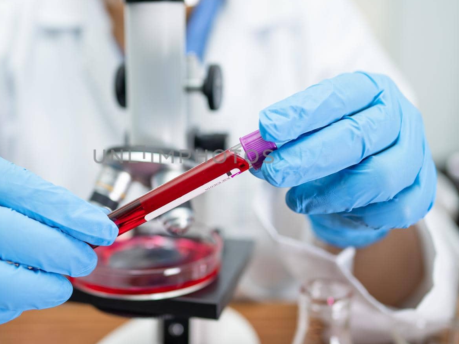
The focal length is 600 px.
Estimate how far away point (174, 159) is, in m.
0.319
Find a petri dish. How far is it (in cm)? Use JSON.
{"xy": [155, 266], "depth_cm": 34.4}
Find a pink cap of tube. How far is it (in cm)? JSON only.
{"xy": [256, 148], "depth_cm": 30.9}
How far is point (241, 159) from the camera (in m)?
0.300
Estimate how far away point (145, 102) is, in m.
0.332
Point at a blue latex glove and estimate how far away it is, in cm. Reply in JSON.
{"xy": [350, 157], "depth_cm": 31.8}
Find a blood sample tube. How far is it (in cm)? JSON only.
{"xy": [193, 182], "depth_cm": 29.5}
